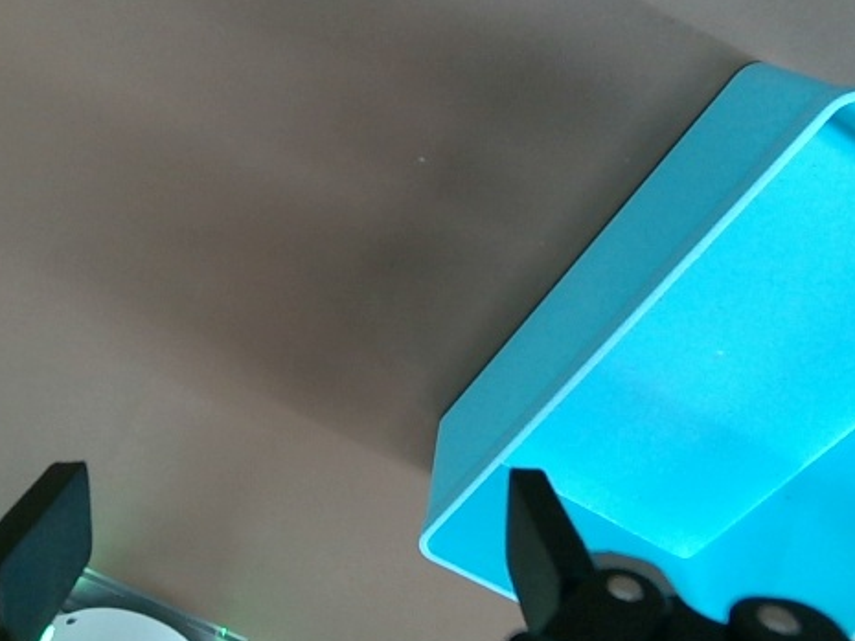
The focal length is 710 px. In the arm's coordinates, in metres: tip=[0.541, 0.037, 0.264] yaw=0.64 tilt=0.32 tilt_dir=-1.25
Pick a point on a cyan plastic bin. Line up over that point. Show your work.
Cyan plastic bin: pixel (718, 388)
Spot straight below the gripper: (376, 138)
Gap right in the picture: about 0.221 m
Gap up in the picture: about -0.159 m
Picture right, in the arm's axes = (cos(yaw), sin(yaw)) = (cos(0.64), sin(0.64)) = (0.802, 0.597)
Picture up, in the arm's axes = (-sin(yaw), cos(yaw)) = (-0.597, 0.802)
Move = gap right * picture right + gap up * picture up = 0.221 * (0.802, 0.597) + (-0.159) * (-0.597, 0.802) = (0.272, 0.004) m
Goal = tip + move = (0.541, 0.037) + (0.272, 0.004) = (0.813, 0.041) m
Length of the move = sqrt(0.272^2 + 0.004^2) = 0.272 m
Lined up already (within 0.02 m)? 0.272 >= 0.02, so no
